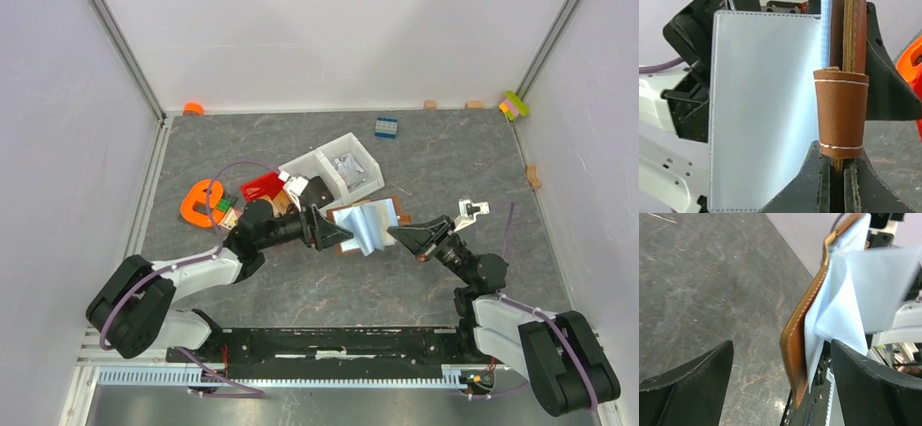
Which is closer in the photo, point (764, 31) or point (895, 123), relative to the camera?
point (764, 31)

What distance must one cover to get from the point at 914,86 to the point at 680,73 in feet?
0.853

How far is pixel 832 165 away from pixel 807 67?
0.276ft

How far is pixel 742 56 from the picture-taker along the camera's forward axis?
19.4 cm

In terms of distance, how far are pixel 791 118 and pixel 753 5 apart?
0.124 metres

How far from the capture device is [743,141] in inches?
7.61

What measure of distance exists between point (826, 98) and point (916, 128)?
470 mm

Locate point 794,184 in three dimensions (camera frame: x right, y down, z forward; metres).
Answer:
(0.004, 0.019, 0.102)

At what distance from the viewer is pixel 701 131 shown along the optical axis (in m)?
0.433

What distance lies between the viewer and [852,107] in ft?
0.368

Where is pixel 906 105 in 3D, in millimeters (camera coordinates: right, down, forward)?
(89, -1, 277)

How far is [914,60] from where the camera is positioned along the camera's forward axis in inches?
26.65

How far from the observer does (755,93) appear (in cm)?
19.3

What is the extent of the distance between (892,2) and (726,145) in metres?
0.752

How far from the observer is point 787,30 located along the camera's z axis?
194 millimetres

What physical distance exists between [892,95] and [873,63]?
0.031 m

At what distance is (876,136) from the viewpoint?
2.077 ft

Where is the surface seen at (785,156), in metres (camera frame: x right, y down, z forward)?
(0.003, 0.023, 0.190)

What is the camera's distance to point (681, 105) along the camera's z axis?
0.428 metres
